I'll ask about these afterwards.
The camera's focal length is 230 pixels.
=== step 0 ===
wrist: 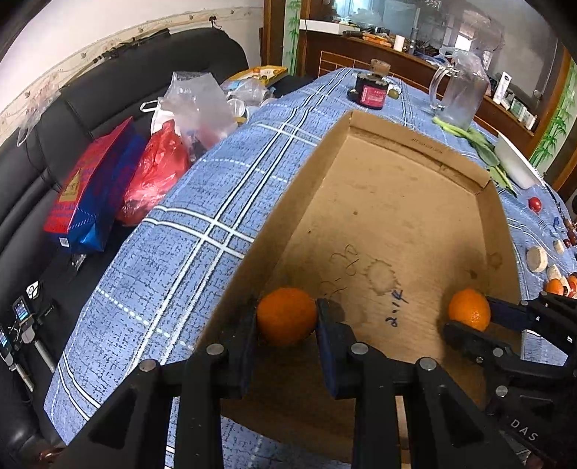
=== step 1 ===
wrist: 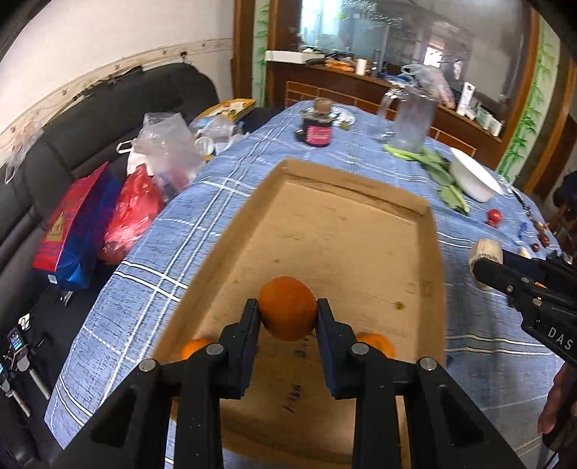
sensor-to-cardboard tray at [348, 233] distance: 254 mm.
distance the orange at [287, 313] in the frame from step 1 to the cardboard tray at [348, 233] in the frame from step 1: 170 mm.
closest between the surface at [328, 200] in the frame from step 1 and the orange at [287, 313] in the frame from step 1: The orange at [287, 313] in the frame from step 1.
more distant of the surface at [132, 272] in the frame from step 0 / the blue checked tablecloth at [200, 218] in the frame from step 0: The blue checked tablecloth at [200, 218] in the frame from step 0.
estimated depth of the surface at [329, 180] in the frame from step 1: 287 mm.
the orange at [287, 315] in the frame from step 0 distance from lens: 98 mm.
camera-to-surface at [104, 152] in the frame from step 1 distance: 635 mm.
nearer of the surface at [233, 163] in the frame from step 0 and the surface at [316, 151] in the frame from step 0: The surface at [316, 151] in the frame from step 0.
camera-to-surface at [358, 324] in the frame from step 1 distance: 182 mm.
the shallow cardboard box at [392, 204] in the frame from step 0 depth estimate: 194 mm.
